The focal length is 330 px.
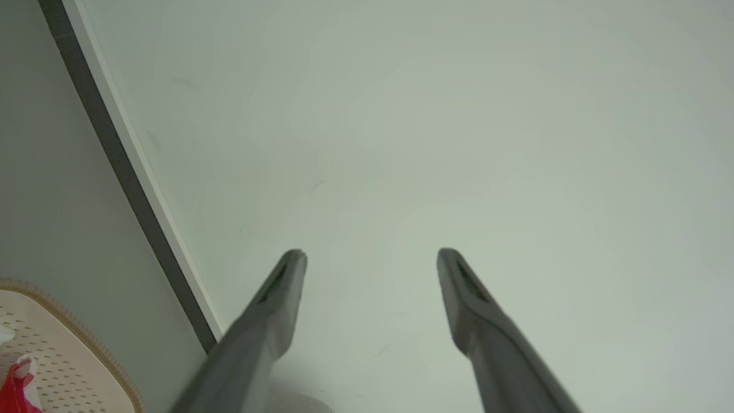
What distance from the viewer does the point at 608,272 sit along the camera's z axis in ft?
2.08

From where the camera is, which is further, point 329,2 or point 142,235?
point 142,235

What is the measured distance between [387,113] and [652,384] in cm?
93.9

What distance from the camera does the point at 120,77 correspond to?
50.4cm

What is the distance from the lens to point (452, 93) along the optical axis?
1.616 ft

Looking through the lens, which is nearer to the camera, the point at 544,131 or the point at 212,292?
the point at 544,131

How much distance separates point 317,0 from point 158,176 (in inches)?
16.24

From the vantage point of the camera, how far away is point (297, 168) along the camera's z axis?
1.841 feet

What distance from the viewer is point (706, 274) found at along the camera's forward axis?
2.040 ft

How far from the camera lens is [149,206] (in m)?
0.60

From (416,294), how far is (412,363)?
0.738ft

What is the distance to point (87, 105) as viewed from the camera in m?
0.50

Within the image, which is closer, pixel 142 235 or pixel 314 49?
pixel 314 49

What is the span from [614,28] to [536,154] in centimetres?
19.7

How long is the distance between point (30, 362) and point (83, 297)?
0.500 ft

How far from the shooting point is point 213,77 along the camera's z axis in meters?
0.50

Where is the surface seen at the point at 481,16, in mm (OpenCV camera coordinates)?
(157, -261, 444)

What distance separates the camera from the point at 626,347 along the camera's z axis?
0.73 meters

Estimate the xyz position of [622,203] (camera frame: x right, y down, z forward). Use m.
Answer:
(0.445, -0.006, 0.562)

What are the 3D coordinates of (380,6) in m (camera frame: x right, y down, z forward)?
(0.018, -0.275, 0.443)

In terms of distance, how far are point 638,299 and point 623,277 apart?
0.256 ft
